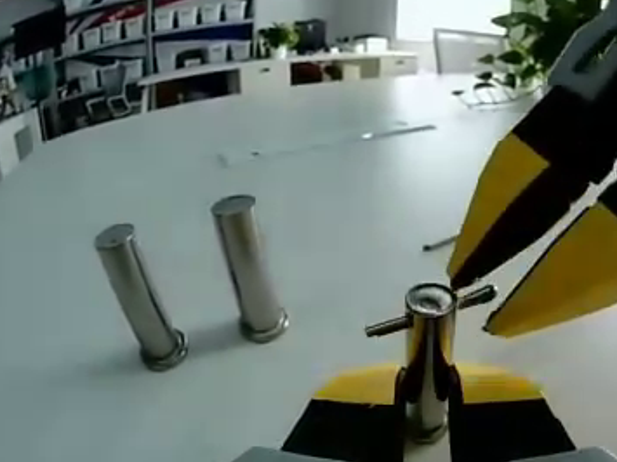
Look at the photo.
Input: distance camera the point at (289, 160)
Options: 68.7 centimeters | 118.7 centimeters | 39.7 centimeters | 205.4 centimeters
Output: 39.7 centimeters
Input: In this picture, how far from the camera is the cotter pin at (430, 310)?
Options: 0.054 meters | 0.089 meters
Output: 0.089 meters
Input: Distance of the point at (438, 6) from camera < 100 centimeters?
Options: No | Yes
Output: No
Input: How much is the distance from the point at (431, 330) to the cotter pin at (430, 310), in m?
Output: 0.006 meters
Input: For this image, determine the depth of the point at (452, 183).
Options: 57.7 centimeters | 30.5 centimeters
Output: 30.5 centimeters
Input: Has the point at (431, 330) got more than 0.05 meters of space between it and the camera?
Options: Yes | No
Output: Yes
